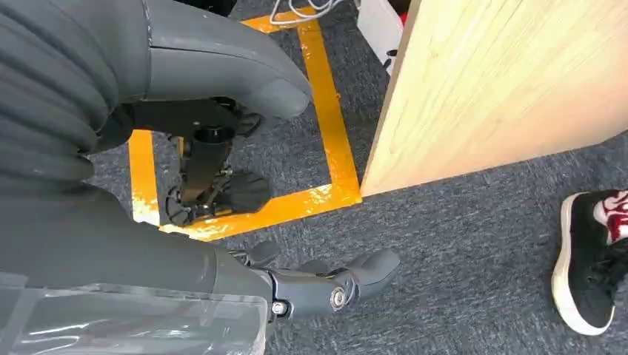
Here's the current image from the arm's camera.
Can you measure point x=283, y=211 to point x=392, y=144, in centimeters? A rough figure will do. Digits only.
34
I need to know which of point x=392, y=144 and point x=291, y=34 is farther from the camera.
point x=291, y=34
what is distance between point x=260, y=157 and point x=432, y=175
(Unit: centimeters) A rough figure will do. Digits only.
40
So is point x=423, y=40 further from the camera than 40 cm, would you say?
no
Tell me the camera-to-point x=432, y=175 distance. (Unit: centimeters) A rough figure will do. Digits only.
70
